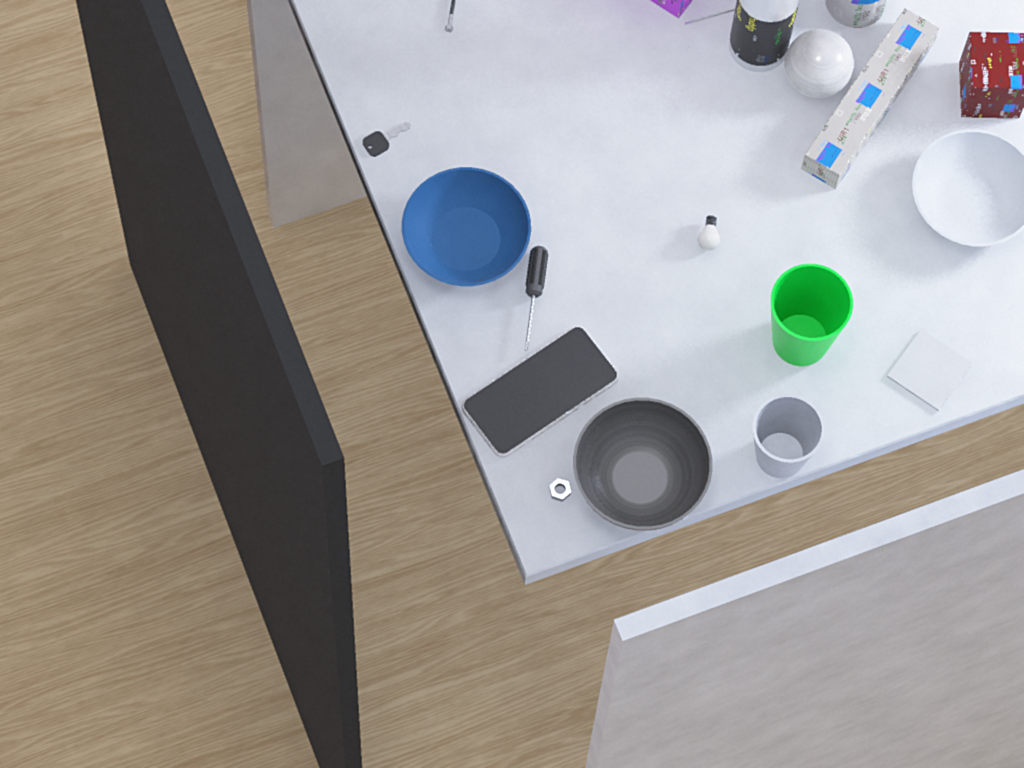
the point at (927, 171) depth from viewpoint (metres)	3.54
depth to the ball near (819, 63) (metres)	3.53
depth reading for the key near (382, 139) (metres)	3.55
